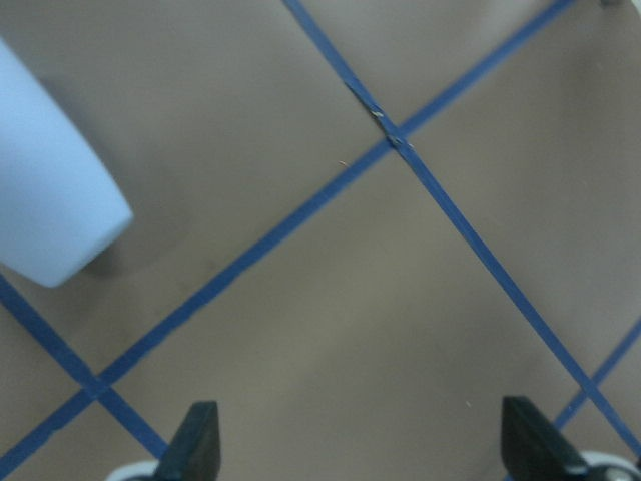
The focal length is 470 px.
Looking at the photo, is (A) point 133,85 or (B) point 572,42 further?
(B) point 572,42

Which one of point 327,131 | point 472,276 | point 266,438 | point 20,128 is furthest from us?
point 472,276

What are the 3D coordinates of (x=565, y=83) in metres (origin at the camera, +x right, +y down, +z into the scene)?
(0.193, -0.125, 0.367)

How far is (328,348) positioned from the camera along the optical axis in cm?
30.2

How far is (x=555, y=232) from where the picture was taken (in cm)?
35.6

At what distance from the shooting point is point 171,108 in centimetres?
28.2

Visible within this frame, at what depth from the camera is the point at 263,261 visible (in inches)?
11.55

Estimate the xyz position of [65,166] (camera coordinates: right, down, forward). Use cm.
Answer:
(-11.9, -3.5, 21.6)

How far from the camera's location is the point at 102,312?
26.6 centimetres

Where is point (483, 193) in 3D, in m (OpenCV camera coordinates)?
(0.118, -0.035, 0.340)

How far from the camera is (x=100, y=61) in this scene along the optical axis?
273mm

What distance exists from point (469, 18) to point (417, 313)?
0.220 meters

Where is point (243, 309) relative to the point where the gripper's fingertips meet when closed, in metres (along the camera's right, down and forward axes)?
(-0.061, -0.016, 0.128)

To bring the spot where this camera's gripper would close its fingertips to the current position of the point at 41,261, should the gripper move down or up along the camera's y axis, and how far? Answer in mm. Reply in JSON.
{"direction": "up", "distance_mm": 49}

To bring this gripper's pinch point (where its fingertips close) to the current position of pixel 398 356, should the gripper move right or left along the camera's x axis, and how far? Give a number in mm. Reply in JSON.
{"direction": "right", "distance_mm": 40}

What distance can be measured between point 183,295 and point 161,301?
0.013m

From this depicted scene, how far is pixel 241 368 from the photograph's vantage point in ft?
0.939

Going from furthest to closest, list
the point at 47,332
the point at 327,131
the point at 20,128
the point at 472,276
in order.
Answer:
the point at 472,276
the point at 327,131
the point at 47,332
the point at 20,128

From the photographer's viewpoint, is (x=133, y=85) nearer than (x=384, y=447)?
Yes

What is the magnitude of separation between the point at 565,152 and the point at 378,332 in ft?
0.680

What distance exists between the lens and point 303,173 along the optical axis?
0.304m

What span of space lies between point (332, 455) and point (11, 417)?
187 millimetres

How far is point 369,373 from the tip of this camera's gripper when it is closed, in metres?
0.153

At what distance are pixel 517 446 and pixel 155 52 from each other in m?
0.277

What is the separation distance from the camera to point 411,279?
1.054 feet

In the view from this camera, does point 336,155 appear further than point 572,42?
No

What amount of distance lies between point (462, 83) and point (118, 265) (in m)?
0.265
